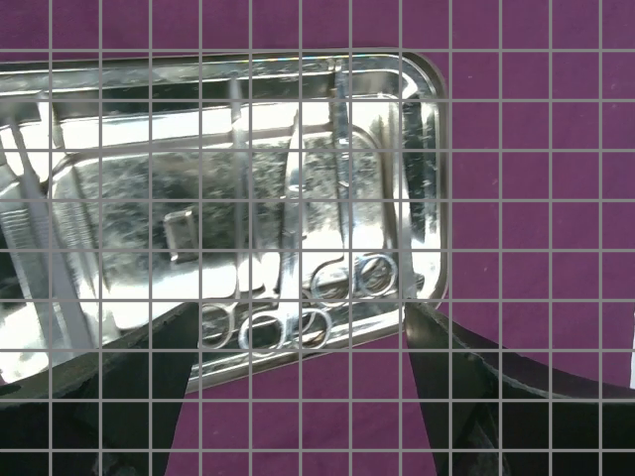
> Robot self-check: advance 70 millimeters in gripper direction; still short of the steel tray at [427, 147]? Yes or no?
yes
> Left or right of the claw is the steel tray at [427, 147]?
right
